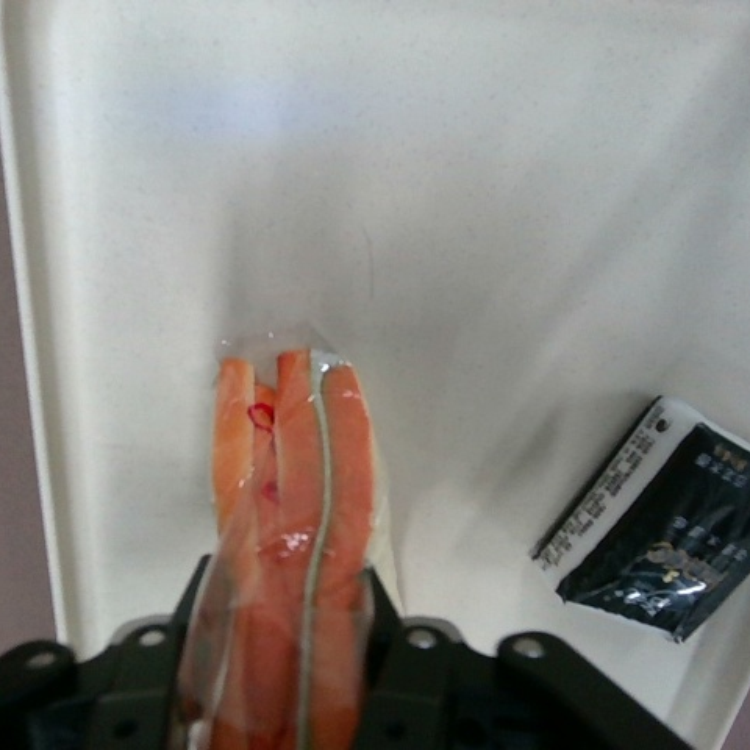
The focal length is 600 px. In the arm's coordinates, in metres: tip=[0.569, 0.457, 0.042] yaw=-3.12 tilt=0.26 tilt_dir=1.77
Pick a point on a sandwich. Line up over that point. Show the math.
Sandwich: at (292, 453)
Spot straight below the gripper: (292, 582)
Offset right in the image: about 0.001 m
Offset up in the image: about 0.026 m
Image right, in the arm's axes = (cos(yaw), sin(yaw)) = (cos(-3.12), sin(-3.12)) = (-1.000, -0.022)
Image up, in the arm's axes = (-sin(yaw), cos(yaw)) = (0.022, -1.000)
Move = offset right * image right + offset up * image up = 0.001 * (-1.000, -0.022) + 0.026 * (0.022, -1.000) = (0.000, -0.026) m
New position = tip + move = (0.569, 0.457) + (0.000, -0.026) = (0.569, 0.431) m
Distance to move = sqrt(0.000^2 + (-0.026)^2) = 0.026 m
Lined up before moving (within 0.02 m)? 0.026 >= 0.02, so no
